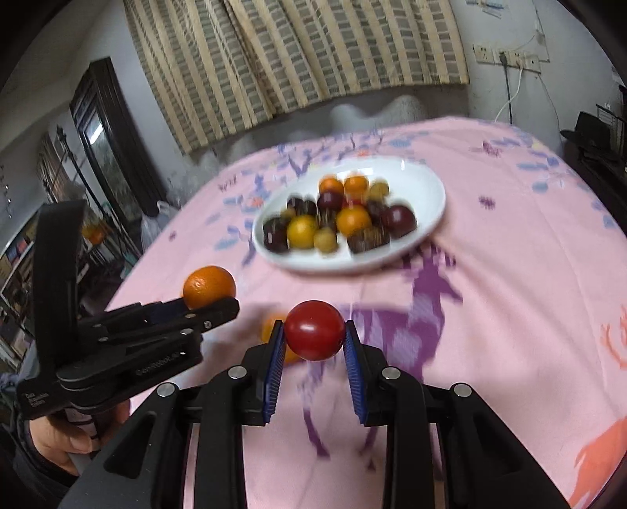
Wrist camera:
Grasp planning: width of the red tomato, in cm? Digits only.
3.0
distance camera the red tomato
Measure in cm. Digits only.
10.8
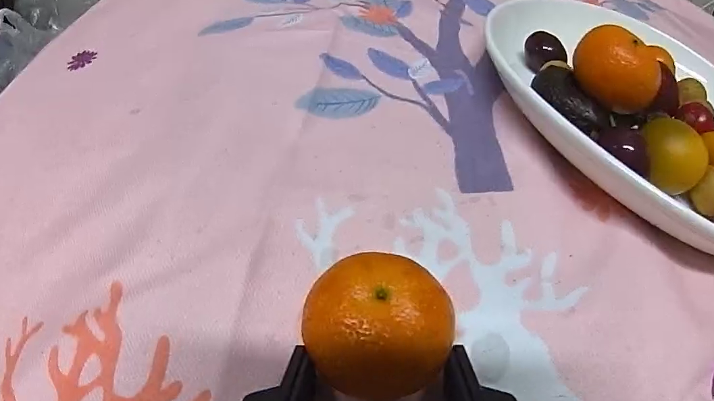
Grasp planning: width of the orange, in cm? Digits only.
4.2
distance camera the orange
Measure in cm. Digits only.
10.3
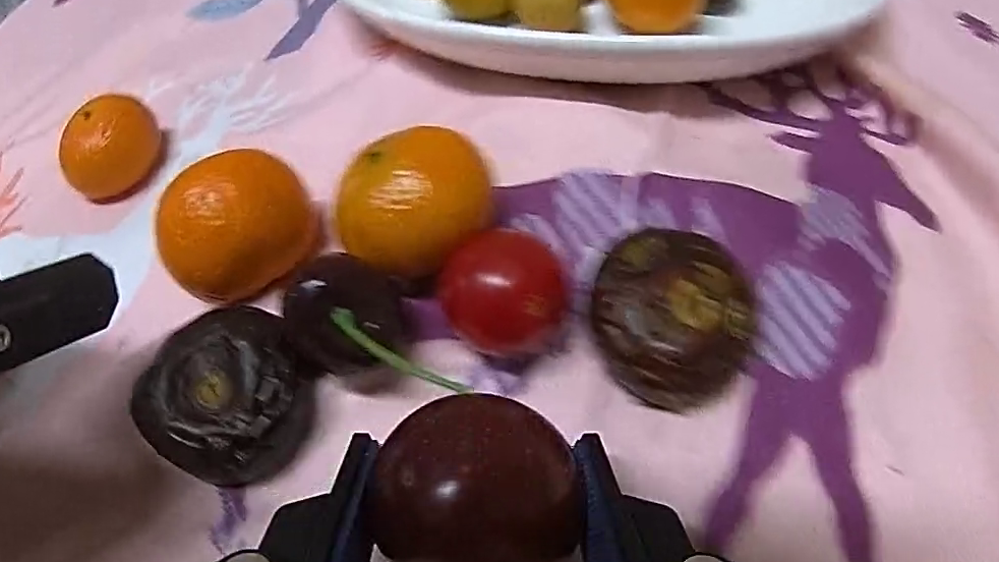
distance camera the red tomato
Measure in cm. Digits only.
13.6
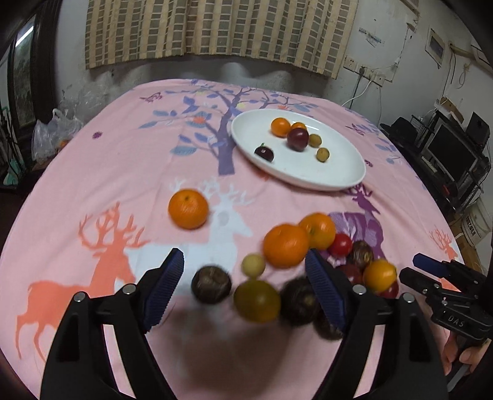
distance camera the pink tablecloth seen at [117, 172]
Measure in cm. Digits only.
22.9
